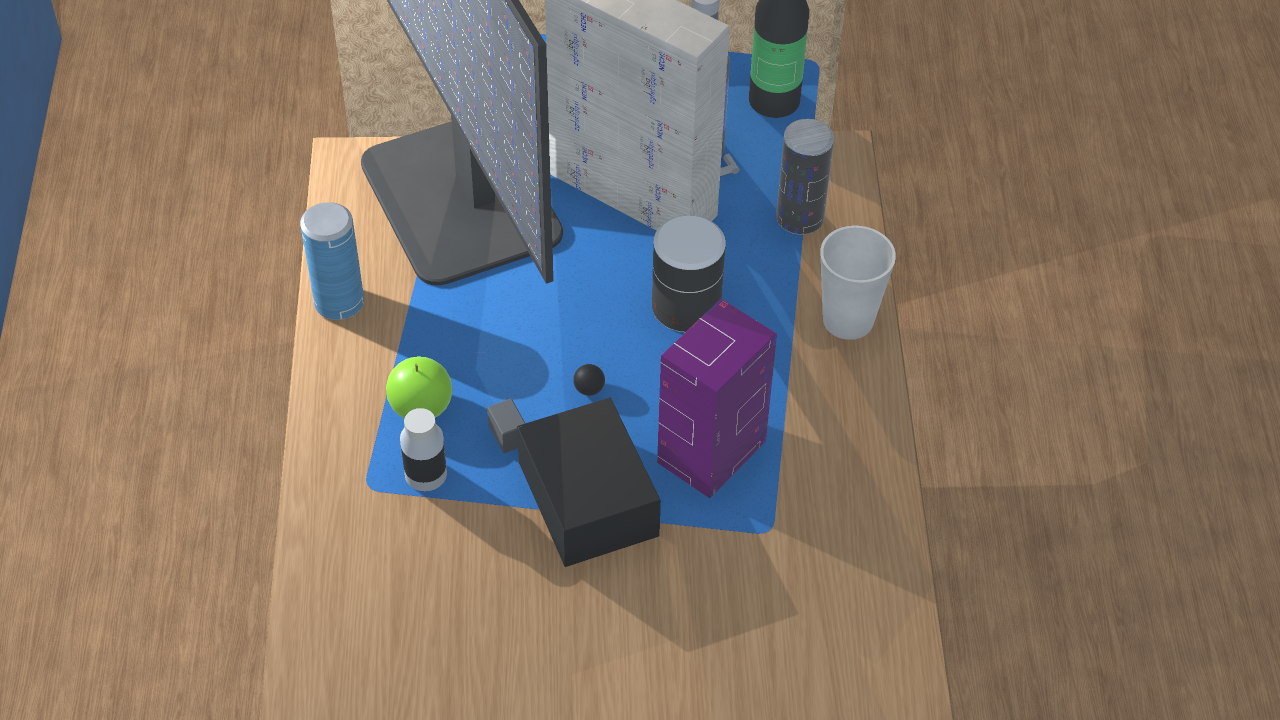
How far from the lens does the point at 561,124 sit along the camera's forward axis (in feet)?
7.34

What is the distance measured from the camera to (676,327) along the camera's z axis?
2.17 metres

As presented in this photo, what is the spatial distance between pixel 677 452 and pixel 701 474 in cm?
3.2

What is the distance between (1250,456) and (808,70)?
1.05m

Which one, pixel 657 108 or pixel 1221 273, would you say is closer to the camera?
pixel 657 108

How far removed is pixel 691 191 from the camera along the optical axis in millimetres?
2181

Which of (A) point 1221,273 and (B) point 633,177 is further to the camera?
(A) point 1221,273

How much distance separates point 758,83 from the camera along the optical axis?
2346 millimetres

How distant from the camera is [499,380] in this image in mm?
2135

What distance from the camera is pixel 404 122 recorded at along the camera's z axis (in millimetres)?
2798

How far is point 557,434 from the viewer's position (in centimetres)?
201.4

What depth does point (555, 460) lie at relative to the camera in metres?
2.00

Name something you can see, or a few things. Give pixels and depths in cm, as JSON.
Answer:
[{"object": "bottle", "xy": [423, 451], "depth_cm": 199.8}, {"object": "ball", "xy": [589, 379], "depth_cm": 210.0}]

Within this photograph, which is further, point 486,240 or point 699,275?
point 486,240

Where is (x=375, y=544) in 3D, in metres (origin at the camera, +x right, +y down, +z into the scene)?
(-0.258, 0.180, 2.009)

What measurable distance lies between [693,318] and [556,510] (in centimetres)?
30.3

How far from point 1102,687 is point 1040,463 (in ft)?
1.23

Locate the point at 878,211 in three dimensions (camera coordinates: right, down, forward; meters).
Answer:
(0.265, -0.165, 2.289)
